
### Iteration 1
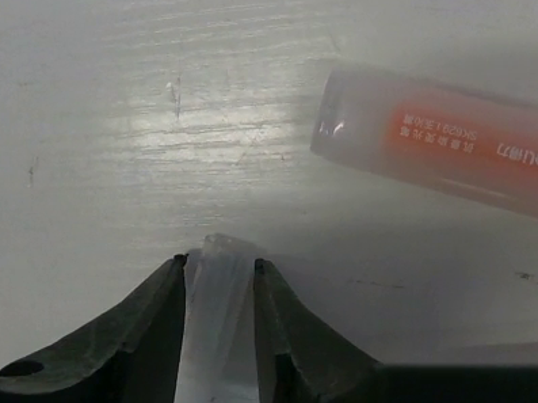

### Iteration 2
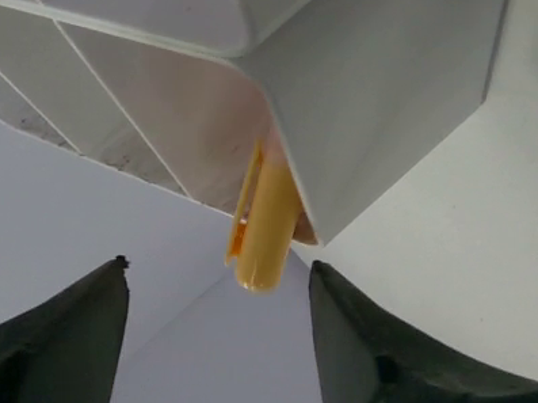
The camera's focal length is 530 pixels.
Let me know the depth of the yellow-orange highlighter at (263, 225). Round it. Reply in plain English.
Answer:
It's about 6 in away.
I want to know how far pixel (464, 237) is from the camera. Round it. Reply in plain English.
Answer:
Roughly 10 in from the viewpoint.
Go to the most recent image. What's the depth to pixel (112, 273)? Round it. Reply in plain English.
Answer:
5 in or so.
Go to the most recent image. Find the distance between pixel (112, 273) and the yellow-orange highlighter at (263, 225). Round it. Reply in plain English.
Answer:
Around 2 in.
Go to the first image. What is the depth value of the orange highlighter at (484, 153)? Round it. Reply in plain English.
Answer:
Looks like 5 in.
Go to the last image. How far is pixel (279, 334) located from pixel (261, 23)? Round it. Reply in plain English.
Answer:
Around 34 in, point to point.
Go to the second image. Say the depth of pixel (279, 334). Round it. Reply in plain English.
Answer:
Close to 36 in.
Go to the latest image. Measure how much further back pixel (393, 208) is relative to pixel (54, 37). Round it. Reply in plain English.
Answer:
6 in behind.
